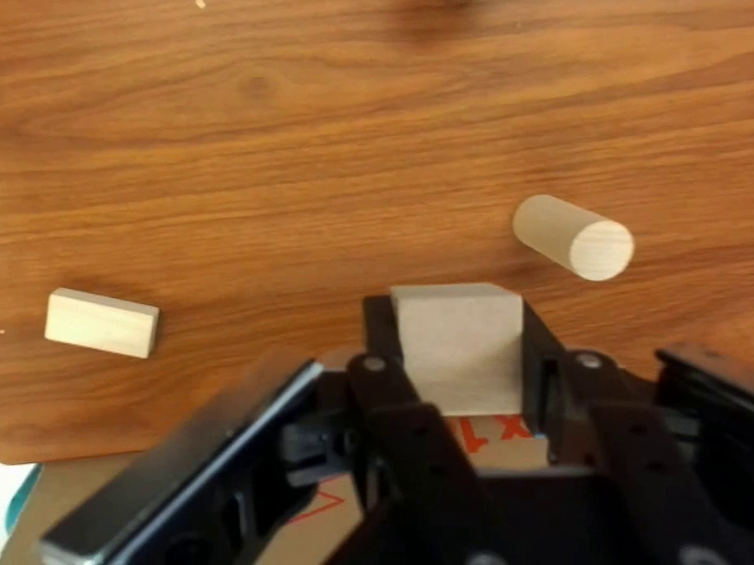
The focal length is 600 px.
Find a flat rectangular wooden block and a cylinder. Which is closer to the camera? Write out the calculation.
Flat rectangular wooden block: pixel (101, 323), depth ≈ 36.5 cm
Cylinder: pixel (572, 236), depth ≈ 30.1 cm
Depths: 30.1 < 36.5
Answer: cylinder
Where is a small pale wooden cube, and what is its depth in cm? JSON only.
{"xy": [461, 351], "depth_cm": 15.7}
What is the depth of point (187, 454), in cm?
9.7
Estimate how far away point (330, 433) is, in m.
0.12
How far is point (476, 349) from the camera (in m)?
0.16
